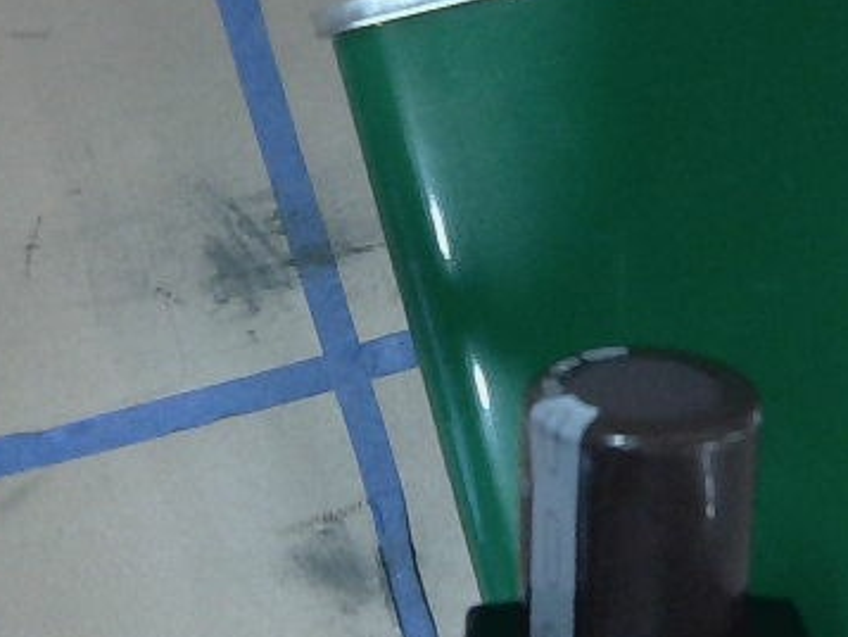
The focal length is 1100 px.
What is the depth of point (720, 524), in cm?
13.3
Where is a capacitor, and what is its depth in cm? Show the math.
Location: (640, 462)
Endpoints: (524, 565), (747, 579)
Span in pixels = sqrt((747 - 524)^2 + (579 - 565)^2) = 223 px
Real span ≈ 2.8 cm
Depth = focal length * real span / span in pixels = 1100 * 2.8 / 223 = 13.8 cm
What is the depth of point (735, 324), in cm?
22.4
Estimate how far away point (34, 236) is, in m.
0.285
